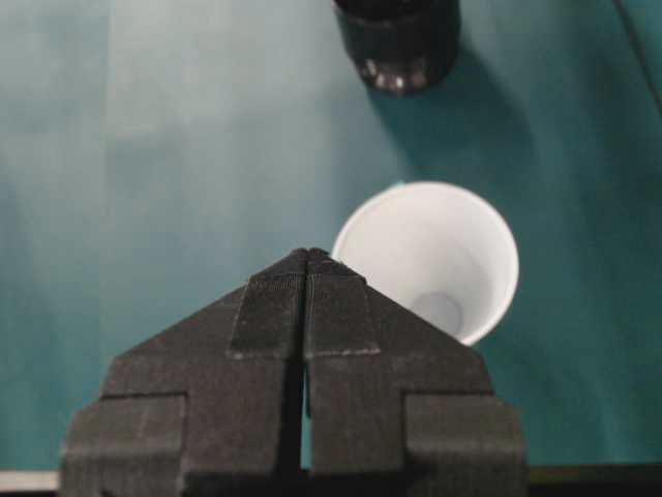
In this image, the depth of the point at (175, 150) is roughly 15.8 in.
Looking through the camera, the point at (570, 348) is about 13.3 in away.
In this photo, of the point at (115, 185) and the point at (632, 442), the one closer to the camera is the point at (632, 442).
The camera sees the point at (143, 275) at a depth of 14.7 in.
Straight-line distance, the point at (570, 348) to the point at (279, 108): 8.4 in.
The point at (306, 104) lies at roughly 15.9 in from the camera.
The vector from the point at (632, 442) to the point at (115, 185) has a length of 12.2 in.
